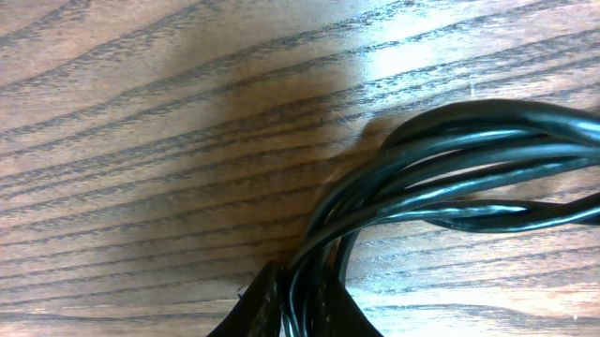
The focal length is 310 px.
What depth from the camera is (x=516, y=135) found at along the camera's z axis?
0.079 metres

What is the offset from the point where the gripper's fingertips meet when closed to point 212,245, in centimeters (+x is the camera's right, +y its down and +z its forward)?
(-2.7, -1.0, 0.0)

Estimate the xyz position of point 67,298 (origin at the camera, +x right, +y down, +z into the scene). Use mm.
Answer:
(-79, 43, 101)

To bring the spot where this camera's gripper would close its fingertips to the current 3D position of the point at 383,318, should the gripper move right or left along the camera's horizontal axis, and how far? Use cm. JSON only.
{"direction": "right", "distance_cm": 2.8}

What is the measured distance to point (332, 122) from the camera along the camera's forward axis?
0.281 ft

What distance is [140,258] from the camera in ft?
0.319

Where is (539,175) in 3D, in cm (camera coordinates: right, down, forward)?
(6.6, 0.2, 8.4)

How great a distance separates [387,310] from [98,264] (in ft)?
0.313

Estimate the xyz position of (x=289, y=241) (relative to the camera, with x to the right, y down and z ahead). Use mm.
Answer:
(-4, 22, 94)

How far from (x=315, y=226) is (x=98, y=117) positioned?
0.070 m

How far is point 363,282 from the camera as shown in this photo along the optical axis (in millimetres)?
97

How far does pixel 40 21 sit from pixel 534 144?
136mm

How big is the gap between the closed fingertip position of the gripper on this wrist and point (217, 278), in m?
0.026

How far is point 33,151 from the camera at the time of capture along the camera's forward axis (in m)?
0.090

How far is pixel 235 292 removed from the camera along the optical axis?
9.9 cm

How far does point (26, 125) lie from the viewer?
88 millimetres

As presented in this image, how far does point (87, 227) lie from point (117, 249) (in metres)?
0.012

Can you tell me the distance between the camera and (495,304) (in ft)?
0.320

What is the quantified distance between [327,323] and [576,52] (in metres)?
0.093

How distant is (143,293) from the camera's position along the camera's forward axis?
0.329 feet
